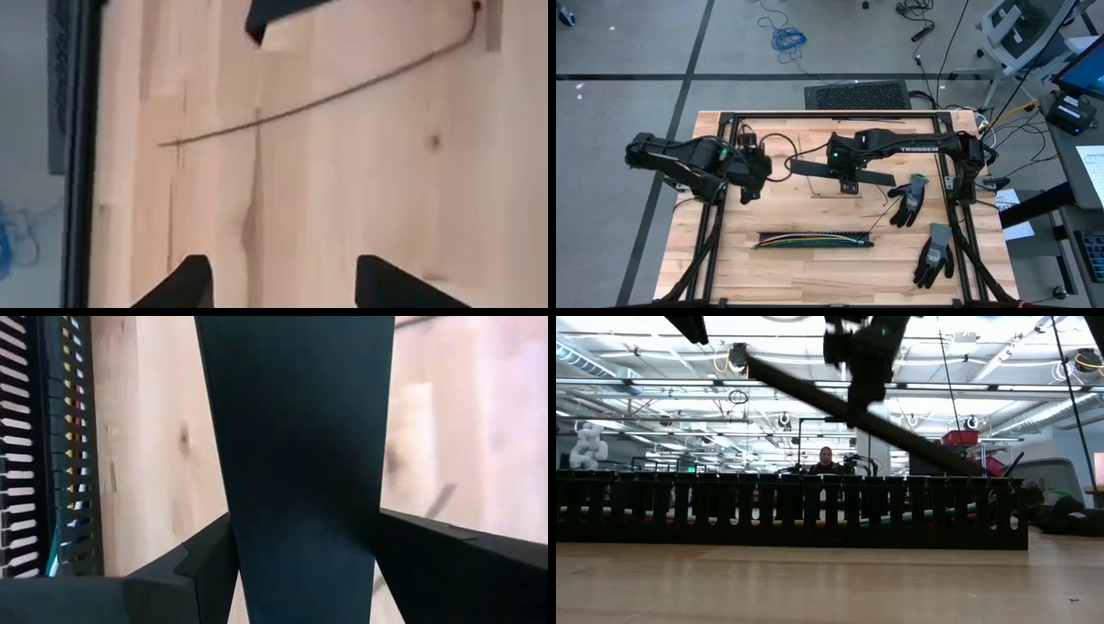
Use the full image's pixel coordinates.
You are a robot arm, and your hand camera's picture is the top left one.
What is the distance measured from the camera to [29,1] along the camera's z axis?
6.051 ft

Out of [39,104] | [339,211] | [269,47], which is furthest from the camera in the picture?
[39,104]

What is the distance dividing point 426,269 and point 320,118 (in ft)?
0.44

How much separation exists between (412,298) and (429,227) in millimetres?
278

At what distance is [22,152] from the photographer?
1.80 meters

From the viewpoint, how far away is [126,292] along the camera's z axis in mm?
456

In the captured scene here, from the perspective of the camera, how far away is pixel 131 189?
46.3 centimetres

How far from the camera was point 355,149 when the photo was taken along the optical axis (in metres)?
0.37

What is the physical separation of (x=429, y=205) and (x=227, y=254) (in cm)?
16.9

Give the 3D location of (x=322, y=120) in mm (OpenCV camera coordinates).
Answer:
(37, -25, 387)

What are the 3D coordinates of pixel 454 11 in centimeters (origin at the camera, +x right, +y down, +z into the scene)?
(12.3, -9.7, 35.2)

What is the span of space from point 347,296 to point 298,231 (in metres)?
0.06

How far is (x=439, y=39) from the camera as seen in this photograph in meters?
0.35

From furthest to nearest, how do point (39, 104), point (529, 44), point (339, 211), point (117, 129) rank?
point (39, 104) > point (117, 129) > point (339, 211) > point (529, 44)

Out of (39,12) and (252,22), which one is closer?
(252,22)

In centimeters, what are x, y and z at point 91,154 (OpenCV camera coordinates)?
(-18.3, 0.0, 48.5)

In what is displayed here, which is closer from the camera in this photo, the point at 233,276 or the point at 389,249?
the point at 389,249

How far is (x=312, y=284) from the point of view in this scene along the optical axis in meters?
0.38

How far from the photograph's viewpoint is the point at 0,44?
6.219 feet

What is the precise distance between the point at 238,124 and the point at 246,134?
0.43 inches

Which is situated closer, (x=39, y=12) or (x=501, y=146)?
(x=501, y=146)

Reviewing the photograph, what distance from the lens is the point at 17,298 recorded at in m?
1.75

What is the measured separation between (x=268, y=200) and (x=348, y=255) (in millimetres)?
79
